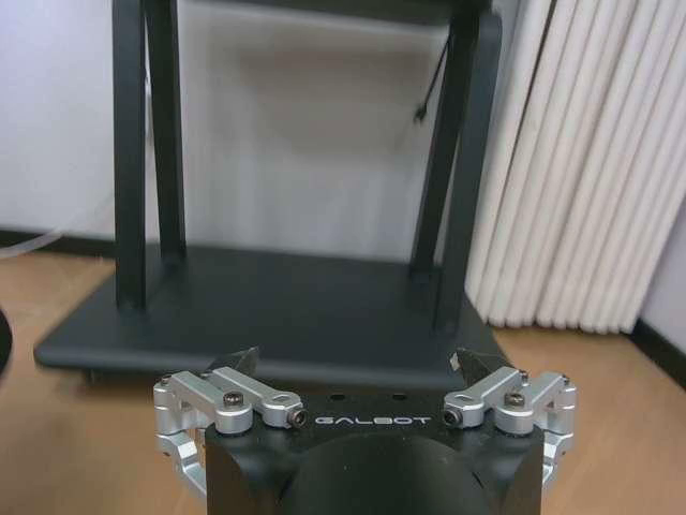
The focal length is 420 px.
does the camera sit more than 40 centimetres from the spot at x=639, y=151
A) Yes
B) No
A
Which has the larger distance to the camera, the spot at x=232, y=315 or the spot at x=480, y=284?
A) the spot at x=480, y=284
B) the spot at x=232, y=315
A
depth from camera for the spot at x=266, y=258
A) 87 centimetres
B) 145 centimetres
A
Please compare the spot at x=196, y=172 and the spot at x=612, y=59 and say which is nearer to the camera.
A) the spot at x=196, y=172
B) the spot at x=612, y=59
B
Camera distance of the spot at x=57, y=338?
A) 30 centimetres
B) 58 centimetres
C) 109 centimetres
B
